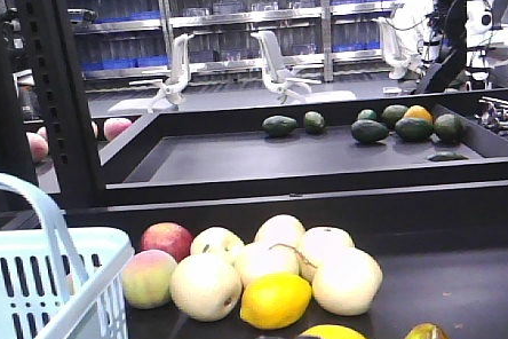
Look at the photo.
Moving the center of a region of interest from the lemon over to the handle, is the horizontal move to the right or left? Left
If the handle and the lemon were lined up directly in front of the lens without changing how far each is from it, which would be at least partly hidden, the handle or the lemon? The lemon
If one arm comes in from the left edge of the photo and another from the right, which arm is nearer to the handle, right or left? Left
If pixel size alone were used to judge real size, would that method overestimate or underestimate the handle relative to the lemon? Overestimate
